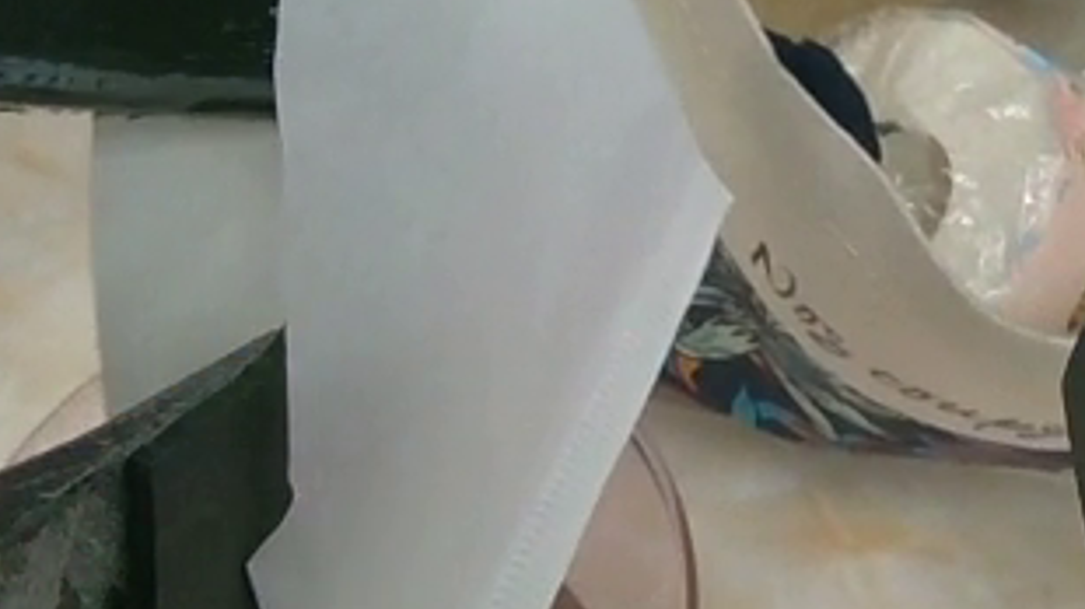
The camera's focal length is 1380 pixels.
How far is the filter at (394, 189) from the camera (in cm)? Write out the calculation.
Physical size ≈ 7.0 cm
Opposite edges: (102, 322), (663, 67)
Size in pixels = √((663 - 102)² + (322 - 67)²) = 616 px
Depth = focal length × physical size / size in pixels = 1380 × 7.0 / 616 = 15.7 cm
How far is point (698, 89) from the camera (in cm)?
30.2
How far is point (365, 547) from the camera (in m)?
0.14
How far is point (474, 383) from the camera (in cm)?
15.0
